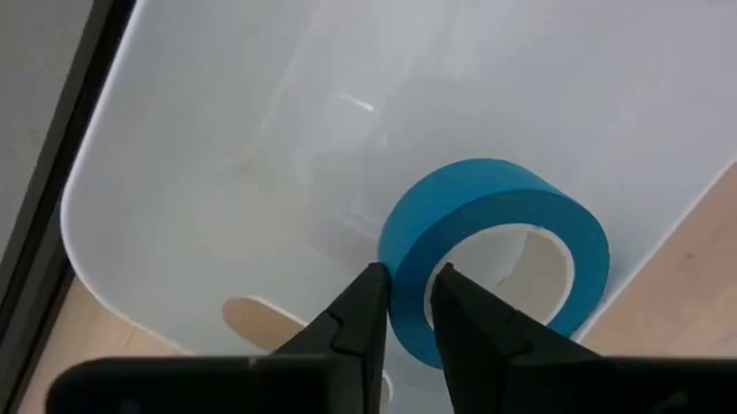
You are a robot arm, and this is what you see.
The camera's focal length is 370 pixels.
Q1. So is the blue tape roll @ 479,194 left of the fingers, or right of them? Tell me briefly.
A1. Relative to my fingers, the blue tape roll @ 479,194 is on my right.

